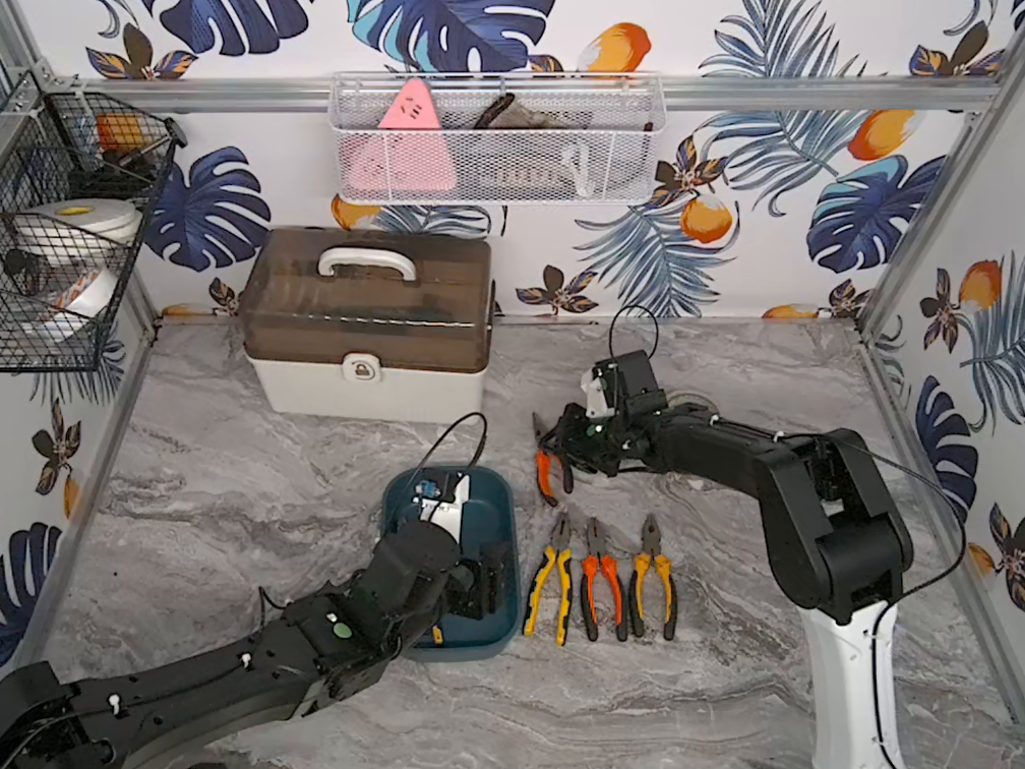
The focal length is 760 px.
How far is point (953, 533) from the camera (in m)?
1.046
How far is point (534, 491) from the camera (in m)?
1.031
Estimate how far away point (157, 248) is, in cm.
115.9
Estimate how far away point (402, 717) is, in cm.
85.3
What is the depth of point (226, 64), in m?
0.942
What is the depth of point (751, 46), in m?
0.920
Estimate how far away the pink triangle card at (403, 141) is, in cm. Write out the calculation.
Actual size: about 12.1 cm
Edges: (403, 89), (403, 193)
Size in pixels = 193 - 89 = 104 px
Distance from the camera = focal length * actual size / size in pixels = 760 * 12.1 / 104 = 88.4 cm
